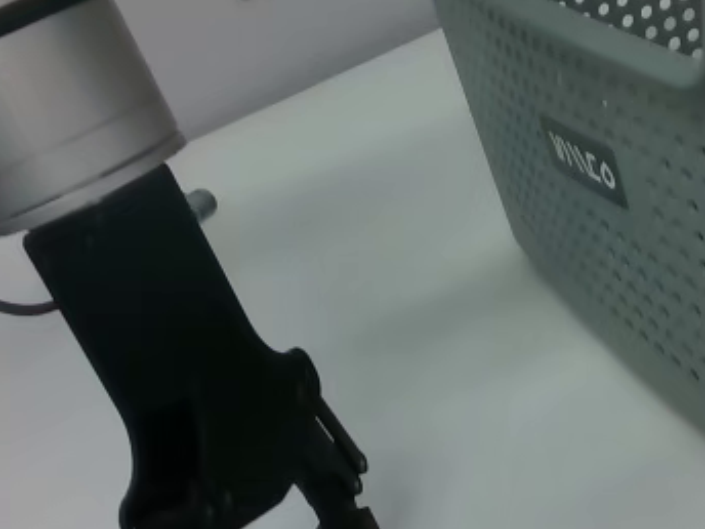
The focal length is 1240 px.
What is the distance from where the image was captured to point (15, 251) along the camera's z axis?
78.3 centimetres

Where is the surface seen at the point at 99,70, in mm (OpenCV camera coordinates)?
(-59, -45, 295)

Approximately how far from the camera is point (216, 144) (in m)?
0.820

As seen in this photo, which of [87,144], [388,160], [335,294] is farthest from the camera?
[388,160]

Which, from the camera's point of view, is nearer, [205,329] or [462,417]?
[205,329]

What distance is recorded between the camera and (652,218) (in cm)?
36.9

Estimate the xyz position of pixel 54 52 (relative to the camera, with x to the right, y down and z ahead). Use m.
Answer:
(-0.067, -0.048, 0.289)

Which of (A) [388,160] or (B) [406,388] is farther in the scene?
(A) [388,160]

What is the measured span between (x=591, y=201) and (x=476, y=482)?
0.373 ft

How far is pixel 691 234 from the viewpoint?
350 mm

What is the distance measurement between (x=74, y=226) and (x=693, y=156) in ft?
0.520

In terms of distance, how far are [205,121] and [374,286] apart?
30.6 cm

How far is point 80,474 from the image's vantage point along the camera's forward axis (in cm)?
54.7

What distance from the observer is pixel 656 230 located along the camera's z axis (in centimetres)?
37.2

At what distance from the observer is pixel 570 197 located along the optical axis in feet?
1.423

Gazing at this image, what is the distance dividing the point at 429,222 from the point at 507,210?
8.2cm

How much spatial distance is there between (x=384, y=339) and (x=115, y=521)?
139 mm

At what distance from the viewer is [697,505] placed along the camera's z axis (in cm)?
40.2

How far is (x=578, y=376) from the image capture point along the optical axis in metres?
0.481

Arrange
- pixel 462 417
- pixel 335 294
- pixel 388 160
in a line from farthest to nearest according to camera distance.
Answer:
pixel 388 160, pixel 335 294, pixel 462 417

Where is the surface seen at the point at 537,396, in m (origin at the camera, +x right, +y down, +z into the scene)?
(0.072, 0.052, 0.480)

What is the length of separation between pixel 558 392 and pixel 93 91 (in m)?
0.248

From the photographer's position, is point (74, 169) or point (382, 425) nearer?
point (74, 169)
